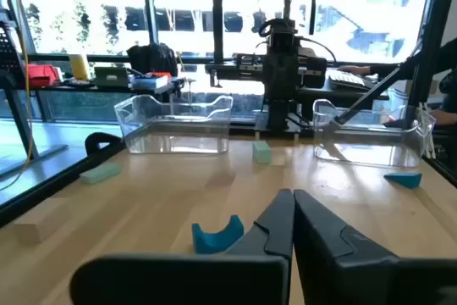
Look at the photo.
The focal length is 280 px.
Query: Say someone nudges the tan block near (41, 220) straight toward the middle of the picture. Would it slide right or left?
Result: right
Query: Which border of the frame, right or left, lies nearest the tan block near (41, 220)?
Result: left
